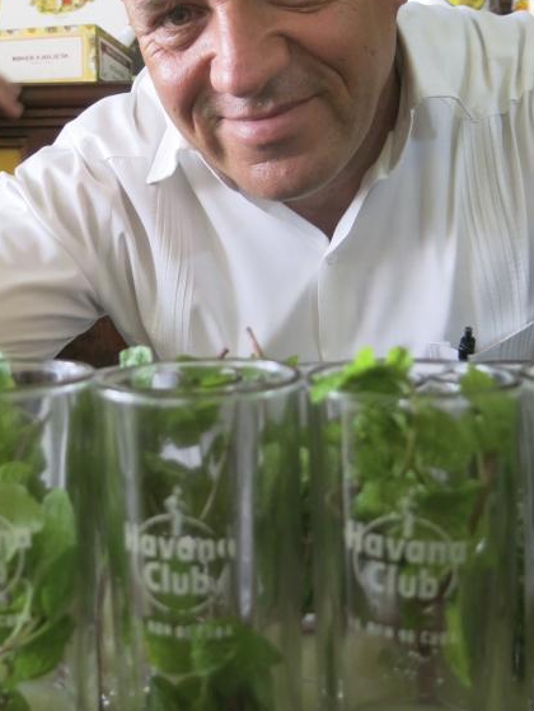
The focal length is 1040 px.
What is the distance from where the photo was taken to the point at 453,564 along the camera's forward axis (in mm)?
400

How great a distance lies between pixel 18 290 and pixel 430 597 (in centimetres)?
96

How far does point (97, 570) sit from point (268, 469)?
0.10 m

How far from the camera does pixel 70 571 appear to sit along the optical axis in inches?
17.0

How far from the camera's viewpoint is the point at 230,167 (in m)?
1.20

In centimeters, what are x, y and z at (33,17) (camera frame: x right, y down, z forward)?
(-44, -63, 191)

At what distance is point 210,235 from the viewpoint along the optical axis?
4.27 feet

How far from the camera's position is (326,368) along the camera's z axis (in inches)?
17.7

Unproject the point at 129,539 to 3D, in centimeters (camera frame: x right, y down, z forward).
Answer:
(-5, 7, 42)

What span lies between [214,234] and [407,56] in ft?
1.08

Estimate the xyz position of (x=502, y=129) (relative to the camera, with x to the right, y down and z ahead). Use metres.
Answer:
(0.29, -0.28, 1.31)

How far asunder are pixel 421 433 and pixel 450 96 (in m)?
0.97

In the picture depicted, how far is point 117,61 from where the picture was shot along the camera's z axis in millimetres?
1821

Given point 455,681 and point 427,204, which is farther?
point 427,204

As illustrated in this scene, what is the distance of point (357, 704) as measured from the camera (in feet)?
1.39

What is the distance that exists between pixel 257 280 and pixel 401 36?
1.21 feet

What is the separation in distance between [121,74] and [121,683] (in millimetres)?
1551

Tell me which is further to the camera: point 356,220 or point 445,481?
point 356,220

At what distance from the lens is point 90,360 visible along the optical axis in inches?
69.1

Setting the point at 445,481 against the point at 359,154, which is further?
the point at 359,154

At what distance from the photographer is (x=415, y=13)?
1.41 metres
